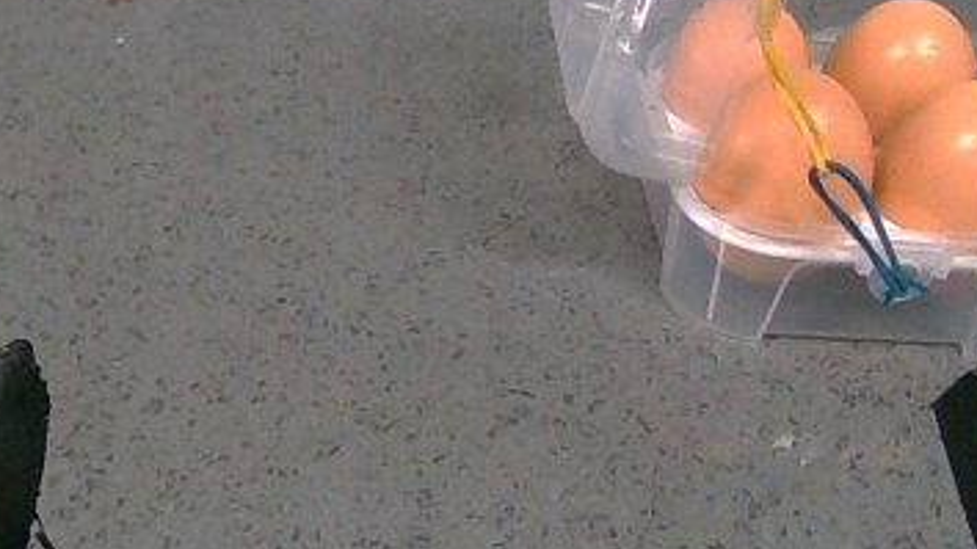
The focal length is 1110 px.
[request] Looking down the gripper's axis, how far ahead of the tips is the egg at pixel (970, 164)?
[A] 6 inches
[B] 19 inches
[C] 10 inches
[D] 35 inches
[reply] A
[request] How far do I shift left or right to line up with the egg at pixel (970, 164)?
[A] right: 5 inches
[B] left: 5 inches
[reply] A
